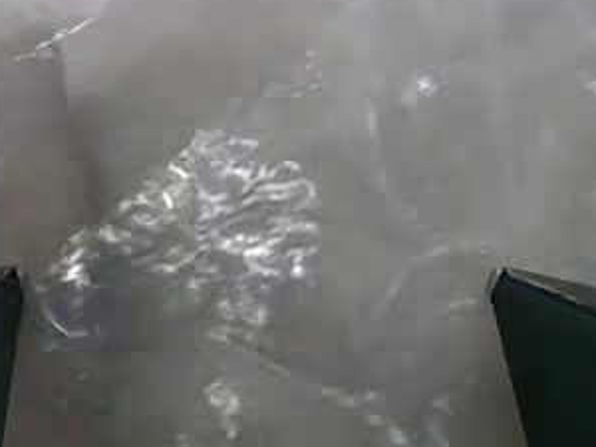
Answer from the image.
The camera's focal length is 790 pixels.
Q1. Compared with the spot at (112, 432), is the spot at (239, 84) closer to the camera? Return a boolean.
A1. False

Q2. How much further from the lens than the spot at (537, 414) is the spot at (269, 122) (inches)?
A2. About 1.0 inches.

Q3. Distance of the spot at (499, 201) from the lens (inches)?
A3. About 4.2 inches.

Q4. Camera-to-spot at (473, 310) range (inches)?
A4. About 4.0 inches.

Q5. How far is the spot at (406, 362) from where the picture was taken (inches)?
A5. About 3.8 inches.

